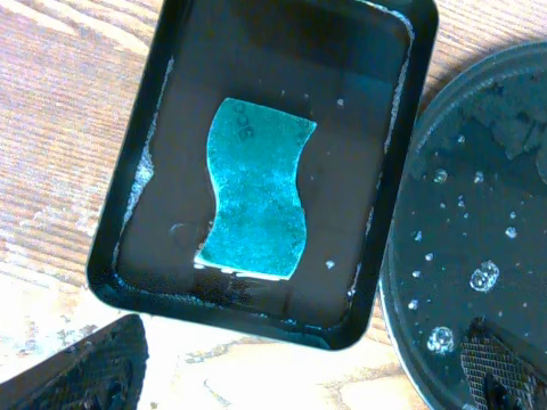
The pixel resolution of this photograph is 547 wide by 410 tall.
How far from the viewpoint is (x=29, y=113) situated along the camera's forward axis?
276 mm

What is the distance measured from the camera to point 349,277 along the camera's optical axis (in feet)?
0.94

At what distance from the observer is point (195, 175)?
0.28 meters

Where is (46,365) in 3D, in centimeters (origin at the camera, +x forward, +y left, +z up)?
(7.0, 4.1, -2.9)

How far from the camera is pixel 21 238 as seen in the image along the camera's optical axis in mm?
272

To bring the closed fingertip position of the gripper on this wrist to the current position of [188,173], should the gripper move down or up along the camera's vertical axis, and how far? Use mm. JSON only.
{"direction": "up", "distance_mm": 57}

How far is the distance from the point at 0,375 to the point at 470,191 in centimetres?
37.4

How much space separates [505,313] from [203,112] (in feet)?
0.97

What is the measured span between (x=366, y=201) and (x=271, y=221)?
7.8 centimetres

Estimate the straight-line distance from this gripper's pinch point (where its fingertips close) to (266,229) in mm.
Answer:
184

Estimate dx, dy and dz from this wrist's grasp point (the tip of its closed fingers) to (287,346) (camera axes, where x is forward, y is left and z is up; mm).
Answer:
(191, -4, -76)

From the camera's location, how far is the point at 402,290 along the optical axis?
288mm

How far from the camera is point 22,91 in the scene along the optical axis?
276mm

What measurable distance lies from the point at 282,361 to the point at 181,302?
89 mm

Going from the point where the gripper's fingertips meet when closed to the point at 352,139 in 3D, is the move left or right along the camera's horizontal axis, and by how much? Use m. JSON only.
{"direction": "right", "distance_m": 0.056}

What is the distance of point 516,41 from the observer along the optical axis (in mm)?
311

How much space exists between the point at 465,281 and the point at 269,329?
0.17m

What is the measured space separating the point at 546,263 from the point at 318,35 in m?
0.28

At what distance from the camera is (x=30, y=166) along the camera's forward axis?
10.80 inches

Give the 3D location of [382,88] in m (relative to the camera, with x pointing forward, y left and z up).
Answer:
(0.293, -0.089, 0.095)

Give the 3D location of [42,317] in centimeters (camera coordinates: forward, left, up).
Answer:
(27.2, 16.0, -7.8)

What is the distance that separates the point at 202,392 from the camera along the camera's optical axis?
279 millimetres
